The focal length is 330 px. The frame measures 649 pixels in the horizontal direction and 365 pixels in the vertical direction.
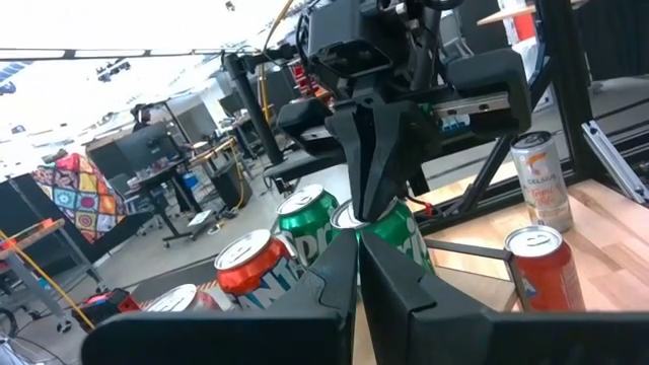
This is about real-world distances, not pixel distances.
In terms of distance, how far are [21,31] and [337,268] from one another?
14.181ft

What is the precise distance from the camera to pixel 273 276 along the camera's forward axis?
0.266m

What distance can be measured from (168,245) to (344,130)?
4413mm

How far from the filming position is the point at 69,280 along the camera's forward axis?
3496 millimetres

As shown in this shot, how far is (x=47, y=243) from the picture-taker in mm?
3484

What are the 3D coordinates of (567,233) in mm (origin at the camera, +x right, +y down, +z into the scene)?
(368, 74, 499)

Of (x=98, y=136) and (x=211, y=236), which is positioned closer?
(x=211, y=236)

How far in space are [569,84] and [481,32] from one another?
4.151 metres

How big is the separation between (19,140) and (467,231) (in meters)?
5.786

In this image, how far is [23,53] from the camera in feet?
9.746

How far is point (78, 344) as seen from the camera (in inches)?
108.44

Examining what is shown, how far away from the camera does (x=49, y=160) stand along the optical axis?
4567 mm

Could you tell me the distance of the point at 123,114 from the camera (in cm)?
477.2

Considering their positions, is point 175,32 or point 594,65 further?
point 175,32

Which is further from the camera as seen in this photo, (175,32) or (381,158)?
(175,32)

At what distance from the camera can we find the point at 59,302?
130.76 inches

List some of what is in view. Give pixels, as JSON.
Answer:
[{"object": "green Sprite can", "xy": [399, 241]}]

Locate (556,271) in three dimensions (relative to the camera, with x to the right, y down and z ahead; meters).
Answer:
(0.228, 0.085, 0.325)
